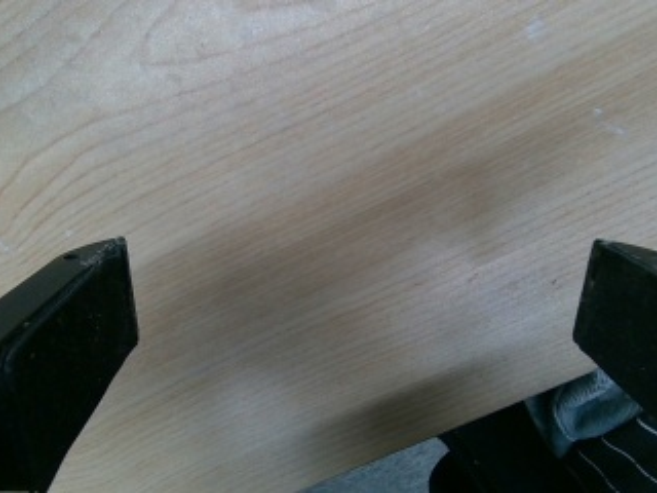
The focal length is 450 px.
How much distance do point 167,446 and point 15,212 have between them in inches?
3.14

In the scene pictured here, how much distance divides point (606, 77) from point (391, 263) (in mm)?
67

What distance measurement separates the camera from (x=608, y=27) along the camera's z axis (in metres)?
0.104

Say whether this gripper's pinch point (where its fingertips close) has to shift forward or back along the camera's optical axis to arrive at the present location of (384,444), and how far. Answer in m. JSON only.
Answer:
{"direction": "forward", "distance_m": 0.021}

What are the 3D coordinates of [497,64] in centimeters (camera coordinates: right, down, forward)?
(4.0, -4.3, 10.6)

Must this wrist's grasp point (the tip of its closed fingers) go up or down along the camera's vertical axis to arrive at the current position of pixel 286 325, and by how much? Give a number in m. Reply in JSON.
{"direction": "down", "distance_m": 0.020}

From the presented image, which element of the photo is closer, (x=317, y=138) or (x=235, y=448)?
(x=317, y=138)

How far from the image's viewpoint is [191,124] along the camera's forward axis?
109 mm

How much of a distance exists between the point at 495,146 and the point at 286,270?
0.200 ft

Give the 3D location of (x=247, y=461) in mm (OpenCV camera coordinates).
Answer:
(-25, 65, 134)

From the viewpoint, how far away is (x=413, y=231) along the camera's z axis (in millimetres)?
116

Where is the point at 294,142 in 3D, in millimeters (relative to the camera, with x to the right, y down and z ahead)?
(-9, -26, 110)

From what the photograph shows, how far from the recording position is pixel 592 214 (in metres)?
0.115

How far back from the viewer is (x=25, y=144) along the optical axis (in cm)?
11.0

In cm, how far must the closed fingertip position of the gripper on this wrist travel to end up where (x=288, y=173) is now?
2.5

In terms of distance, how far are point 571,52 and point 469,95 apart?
25 mm

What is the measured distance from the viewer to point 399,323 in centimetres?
12.2

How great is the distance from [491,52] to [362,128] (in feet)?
0.113

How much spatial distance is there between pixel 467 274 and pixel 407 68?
0.054m

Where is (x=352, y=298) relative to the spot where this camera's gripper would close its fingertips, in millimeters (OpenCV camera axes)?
(2, 12, 8)

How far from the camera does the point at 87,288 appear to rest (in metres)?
0.071

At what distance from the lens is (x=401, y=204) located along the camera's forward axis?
0.374 ft

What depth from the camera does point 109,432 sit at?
0.430 ft
